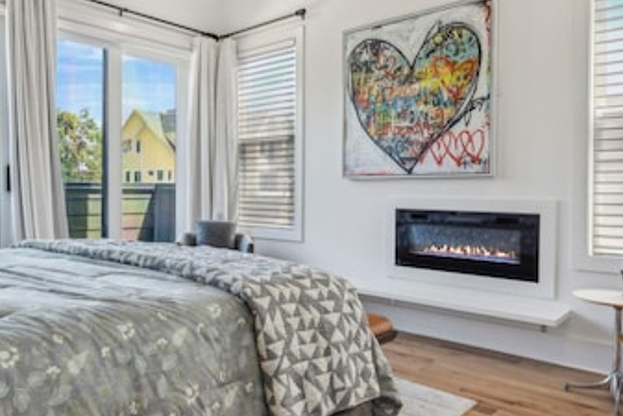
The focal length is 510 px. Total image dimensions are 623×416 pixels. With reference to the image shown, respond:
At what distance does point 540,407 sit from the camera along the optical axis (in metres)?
2.67

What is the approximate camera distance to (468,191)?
3561mm

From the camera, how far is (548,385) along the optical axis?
9.70 ft

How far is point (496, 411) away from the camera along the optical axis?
261 cm

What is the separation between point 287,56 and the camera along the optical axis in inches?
179

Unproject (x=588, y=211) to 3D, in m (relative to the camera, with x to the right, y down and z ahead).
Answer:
(1.60, 0.01, 3.13)

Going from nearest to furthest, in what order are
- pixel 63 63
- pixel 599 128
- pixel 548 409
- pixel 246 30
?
pixel 548 409 < pixel 599 128 < pixel 63 63 < pixel 246 30

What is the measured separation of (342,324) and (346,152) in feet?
8.14

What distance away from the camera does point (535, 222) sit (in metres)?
3.31

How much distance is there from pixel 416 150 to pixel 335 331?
2.25m

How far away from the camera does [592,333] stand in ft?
10.4

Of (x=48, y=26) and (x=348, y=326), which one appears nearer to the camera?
(x=348, y=326)

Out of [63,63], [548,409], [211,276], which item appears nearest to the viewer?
[211,276]

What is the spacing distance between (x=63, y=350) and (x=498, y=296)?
9.49 feet

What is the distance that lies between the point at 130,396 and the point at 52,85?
9.89 ft

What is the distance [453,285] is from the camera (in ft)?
12.0

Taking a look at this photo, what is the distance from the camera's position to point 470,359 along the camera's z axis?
3.37 meters

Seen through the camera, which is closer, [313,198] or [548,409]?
[548,409]

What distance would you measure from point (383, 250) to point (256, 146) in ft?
5.37

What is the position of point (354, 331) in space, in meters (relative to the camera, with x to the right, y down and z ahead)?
(0.14, 0.43, 1.85)

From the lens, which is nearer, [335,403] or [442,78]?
[335,403]

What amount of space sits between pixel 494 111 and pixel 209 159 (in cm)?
260

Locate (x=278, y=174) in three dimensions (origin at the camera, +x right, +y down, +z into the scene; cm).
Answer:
(-32, -32, 466)
